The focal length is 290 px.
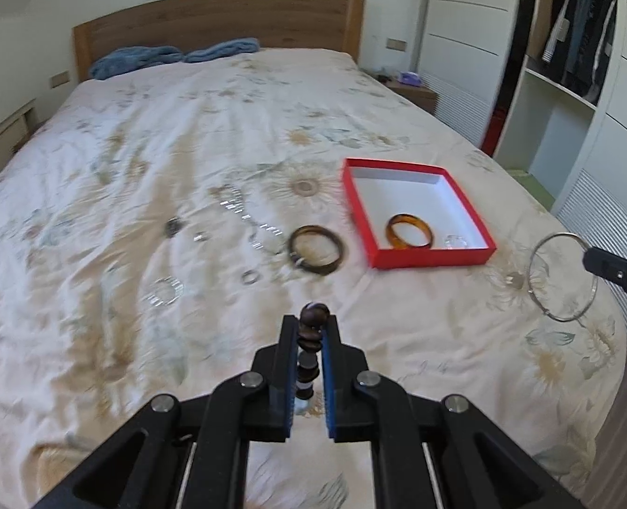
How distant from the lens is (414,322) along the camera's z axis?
12.41 inches

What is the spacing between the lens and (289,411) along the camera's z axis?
0.074 meters

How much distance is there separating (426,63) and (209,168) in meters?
1.951

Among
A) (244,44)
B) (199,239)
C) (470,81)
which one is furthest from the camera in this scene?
(470,81)

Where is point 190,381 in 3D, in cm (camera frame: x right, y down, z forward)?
(-12.2, 12.7, 24.8)

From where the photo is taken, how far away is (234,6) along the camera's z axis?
1172 millimetres

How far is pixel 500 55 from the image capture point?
3.370ft

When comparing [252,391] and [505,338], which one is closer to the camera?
[252,391]

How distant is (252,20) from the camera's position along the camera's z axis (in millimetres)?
1267

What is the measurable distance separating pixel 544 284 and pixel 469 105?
5.013ft

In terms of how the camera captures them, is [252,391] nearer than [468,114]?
Yes

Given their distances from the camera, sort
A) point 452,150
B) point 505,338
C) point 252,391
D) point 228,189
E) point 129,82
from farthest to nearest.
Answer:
point 129,82 > point 452,150 > point 228,189 > point 505,338 > point 252,391

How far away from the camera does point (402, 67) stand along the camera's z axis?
1.807 meters

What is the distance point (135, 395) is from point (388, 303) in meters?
0.301

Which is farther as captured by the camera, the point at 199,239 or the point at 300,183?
the point at 300,183

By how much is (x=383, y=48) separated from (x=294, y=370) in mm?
2248

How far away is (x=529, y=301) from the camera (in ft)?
1.120

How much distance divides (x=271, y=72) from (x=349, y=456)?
1353 millimetres

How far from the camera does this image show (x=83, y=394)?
0.200m

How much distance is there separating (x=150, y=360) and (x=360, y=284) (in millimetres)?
260

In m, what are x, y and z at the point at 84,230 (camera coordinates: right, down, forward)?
(-0.367, -0.037, 0.354)

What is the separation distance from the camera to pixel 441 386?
25.7cm

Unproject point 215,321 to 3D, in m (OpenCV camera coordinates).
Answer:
(-0.108, 0.074, 0.301)
